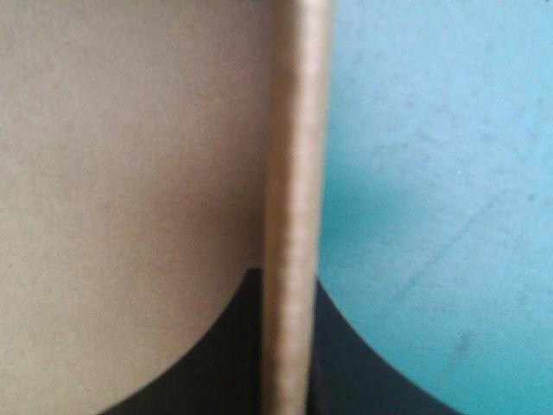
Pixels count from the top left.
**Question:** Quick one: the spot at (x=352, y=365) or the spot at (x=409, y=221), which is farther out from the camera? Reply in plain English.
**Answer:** The spot at (x=409, y=221), I'd say.

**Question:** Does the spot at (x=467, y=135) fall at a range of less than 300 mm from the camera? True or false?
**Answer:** true

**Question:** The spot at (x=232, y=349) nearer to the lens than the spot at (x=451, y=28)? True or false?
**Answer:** true

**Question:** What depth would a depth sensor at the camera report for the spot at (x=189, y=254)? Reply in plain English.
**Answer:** 153 mm or so.

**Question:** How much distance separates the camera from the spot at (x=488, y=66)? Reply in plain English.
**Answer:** Depth: 136 mm.

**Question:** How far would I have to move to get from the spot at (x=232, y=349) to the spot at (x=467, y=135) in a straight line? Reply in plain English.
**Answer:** ~106 mm

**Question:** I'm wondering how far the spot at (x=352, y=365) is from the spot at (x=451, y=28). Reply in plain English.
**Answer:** 109 mm

